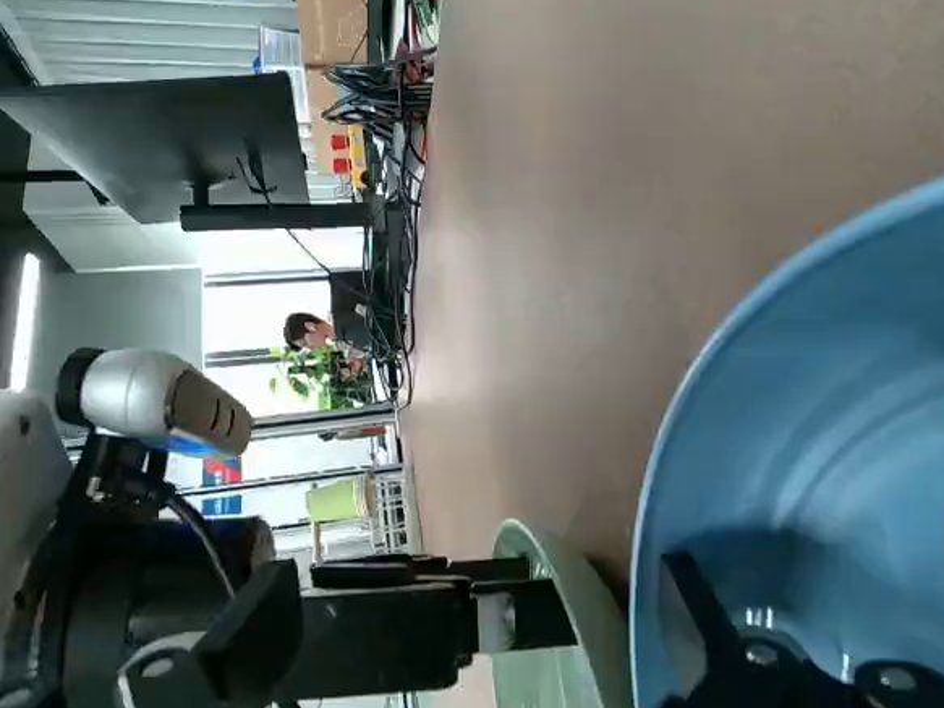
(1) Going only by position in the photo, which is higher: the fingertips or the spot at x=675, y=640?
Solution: the fingertips
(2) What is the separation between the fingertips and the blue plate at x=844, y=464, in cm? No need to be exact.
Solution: approximately 9 cm
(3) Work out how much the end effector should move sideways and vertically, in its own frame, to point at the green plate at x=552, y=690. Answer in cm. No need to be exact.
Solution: right by 2 cm, down by 12 cm
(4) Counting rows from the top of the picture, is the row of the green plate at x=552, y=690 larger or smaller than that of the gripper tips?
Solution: larger
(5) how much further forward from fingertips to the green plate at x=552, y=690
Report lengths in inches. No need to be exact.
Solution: approximately 5 in
